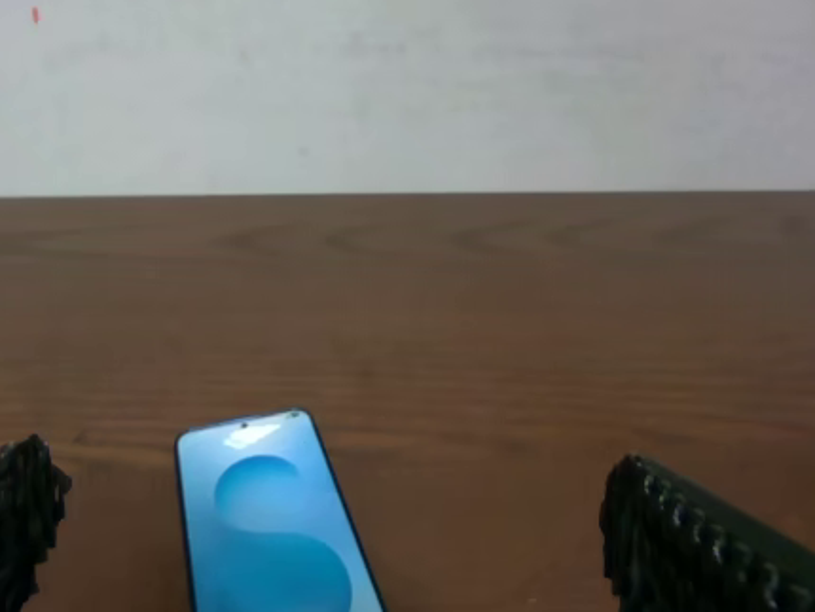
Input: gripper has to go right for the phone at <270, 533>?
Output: No.
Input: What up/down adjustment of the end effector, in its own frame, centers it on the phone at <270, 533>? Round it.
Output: Shift 6 in down.
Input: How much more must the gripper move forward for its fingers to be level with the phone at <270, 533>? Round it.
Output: 5 in in the pointing direction.
